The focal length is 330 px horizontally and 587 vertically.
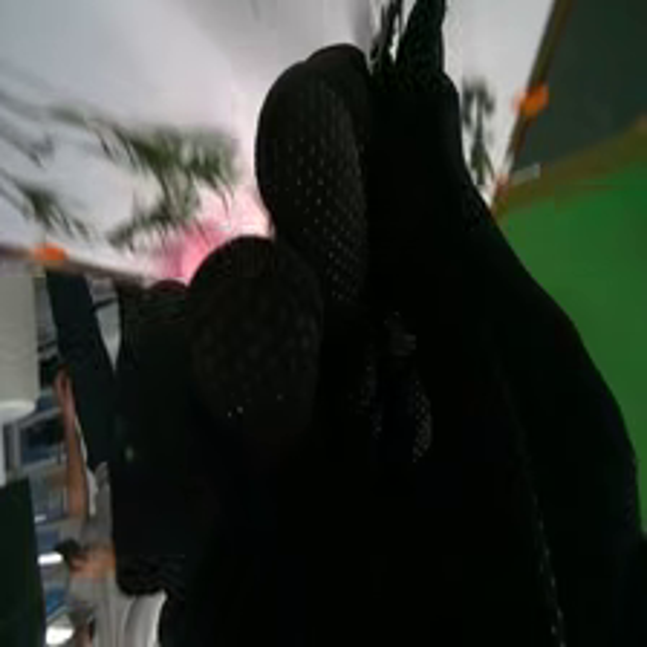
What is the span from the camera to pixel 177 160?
0.174 metres

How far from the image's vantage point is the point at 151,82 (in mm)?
133

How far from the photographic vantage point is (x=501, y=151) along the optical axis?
270mm

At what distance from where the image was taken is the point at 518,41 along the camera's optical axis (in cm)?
16.8

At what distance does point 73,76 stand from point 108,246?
0.119m

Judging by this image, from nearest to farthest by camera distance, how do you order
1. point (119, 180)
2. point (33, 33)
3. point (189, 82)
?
point (33, 33), point (189, 82), point (119, 180)

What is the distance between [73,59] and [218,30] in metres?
0.052

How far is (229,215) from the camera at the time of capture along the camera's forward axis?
0.232 metres

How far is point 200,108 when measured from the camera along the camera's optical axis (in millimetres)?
150

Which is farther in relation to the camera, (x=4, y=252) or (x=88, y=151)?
(x=4, y=252)

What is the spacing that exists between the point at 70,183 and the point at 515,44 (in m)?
0.234

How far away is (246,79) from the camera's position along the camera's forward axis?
0.473 feet

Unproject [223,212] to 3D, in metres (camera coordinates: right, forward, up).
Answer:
(-0.072, 0.228, 0.043)

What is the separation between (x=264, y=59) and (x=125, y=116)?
63mm

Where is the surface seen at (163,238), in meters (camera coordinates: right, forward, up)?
(-0.118, 0.234, 0.034)

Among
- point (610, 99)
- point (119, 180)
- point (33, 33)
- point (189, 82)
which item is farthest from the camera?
point (610, 99)

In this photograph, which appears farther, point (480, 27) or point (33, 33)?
point (480, 27)

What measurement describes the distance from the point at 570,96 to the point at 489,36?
0.369 feet

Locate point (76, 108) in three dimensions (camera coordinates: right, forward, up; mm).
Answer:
(-103, 133, 50)

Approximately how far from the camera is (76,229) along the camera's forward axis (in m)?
0.201

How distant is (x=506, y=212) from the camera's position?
17.19 inches

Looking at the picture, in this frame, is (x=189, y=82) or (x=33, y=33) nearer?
(x=33, y=33)

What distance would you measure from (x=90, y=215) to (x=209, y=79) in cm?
10.7
